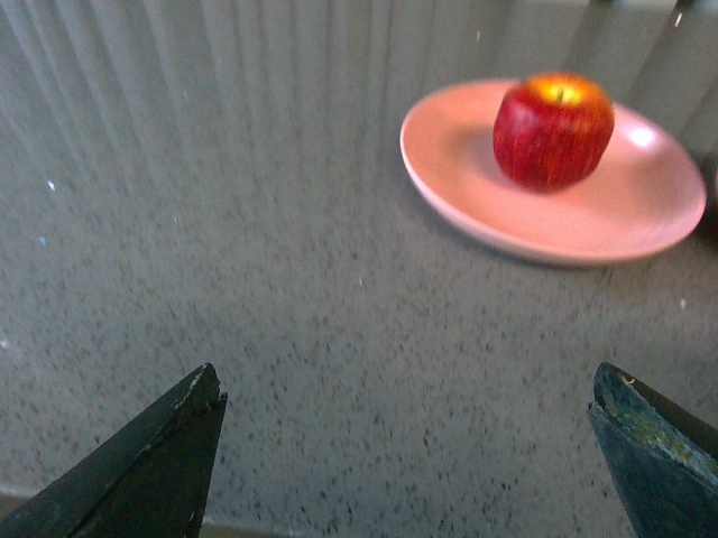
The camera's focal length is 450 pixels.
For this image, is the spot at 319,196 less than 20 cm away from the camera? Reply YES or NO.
NO
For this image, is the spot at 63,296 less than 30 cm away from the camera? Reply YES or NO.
YES
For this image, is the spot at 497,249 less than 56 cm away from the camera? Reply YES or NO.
YES
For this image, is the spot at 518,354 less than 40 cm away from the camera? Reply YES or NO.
YES
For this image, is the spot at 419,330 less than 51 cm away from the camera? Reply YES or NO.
YES
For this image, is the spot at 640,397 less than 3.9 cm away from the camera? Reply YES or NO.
NO
